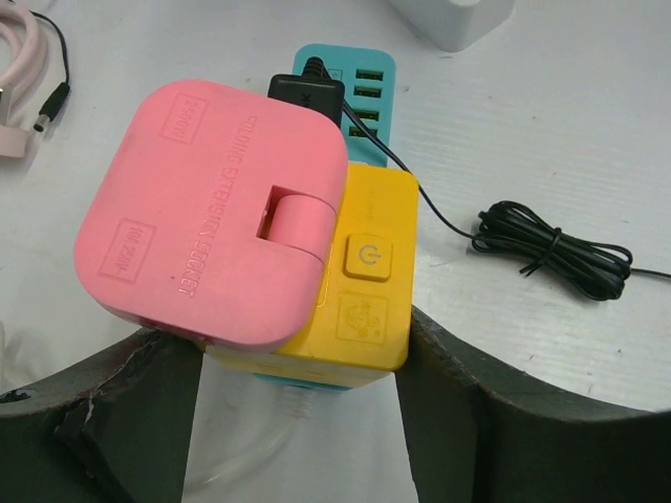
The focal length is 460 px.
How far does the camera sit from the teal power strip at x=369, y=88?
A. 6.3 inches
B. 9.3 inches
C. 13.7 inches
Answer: B
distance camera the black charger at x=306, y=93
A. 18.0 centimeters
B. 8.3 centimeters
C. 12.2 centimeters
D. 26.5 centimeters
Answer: A
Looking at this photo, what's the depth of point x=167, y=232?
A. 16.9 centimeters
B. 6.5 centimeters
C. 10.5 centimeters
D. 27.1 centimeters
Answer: C
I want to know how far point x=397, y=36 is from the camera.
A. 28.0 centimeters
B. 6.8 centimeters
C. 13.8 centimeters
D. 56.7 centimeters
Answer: A
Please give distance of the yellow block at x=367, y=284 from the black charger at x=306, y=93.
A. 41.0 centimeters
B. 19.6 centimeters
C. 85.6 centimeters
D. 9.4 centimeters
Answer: D
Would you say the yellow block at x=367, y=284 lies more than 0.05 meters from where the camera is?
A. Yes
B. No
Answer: A
